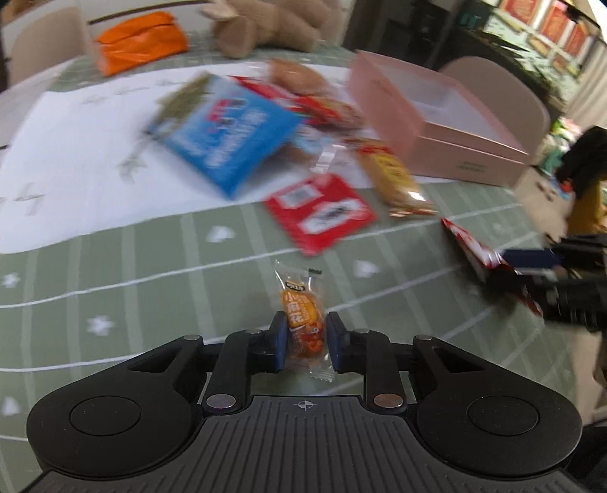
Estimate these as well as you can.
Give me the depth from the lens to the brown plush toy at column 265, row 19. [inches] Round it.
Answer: It's roughly 14 in from the lens.
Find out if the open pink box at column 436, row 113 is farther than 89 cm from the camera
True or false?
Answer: False
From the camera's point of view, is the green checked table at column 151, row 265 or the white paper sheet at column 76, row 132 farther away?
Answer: The white paper sheet.
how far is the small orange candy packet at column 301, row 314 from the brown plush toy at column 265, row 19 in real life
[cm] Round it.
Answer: Straight line: 47 cm.
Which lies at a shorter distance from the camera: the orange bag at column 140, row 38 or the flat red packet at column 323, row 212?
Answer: It looks like the flat red packet is nearer.
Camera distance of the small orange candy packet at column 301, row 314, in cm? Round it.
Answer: Maybe 13 cm.
